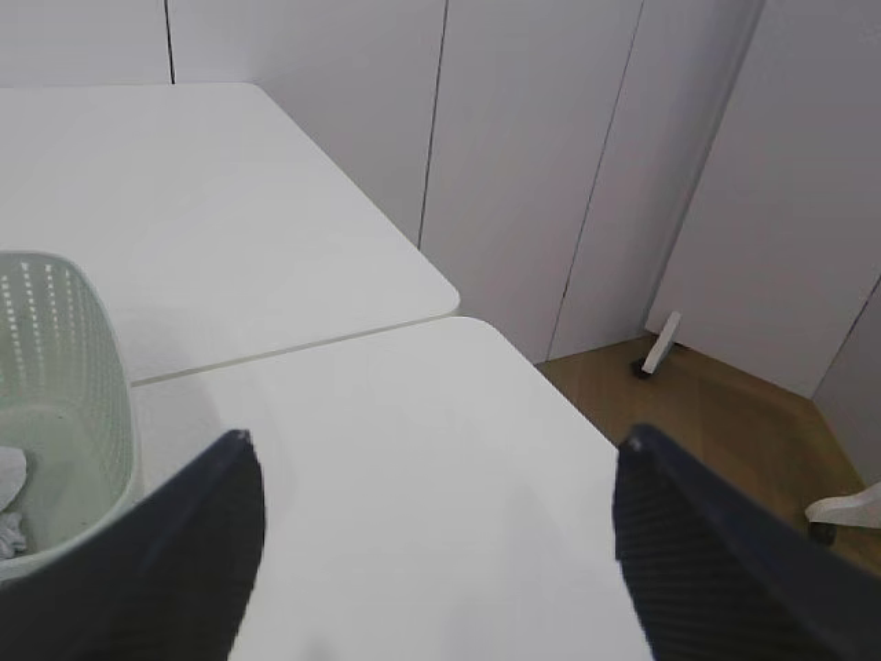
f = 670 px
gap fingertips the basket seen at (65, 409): 0.344 m.
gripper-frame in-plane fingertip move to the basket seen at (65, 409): Left 0.208 m, down 0.142 m.
